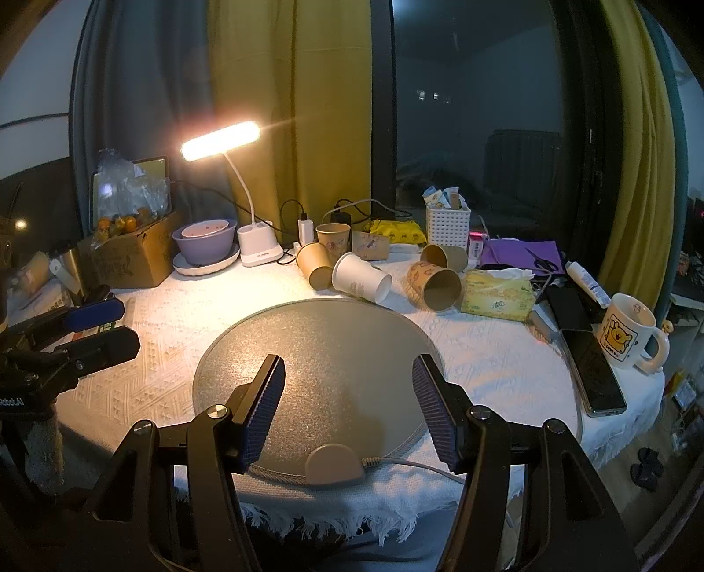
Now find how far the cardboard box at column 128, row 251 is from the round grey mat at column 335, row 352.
~0.502 metres.

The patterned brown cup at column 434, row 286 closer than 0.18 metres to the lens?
No.

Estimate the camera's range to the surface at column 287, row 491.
~0.185 metres.

